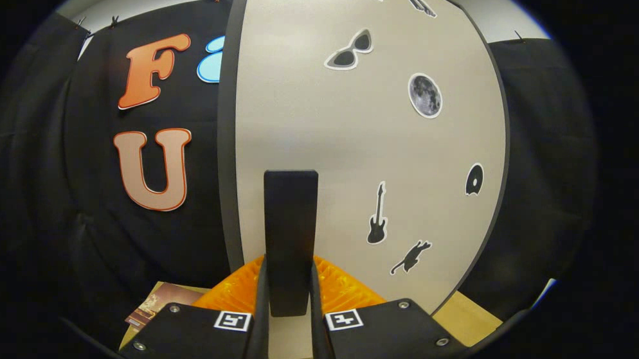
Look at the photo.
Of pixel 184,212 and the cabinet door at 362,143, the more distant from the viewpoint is pixel 184,212.
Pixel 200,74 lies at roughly 42.9 centimetres from the camera.
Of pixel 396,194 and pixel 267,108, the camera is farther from pixel 396,194.
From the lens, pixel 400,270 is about 19.0 centimetres away.
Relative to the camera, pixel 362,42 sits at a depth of 13.0 centimetres.
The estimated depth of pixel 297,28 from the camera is 11.9 centimetres.
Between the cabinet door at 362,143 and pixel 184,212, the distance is 52.8 centimetres.
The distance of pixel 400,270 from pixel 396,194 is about 10.0 centimetres.
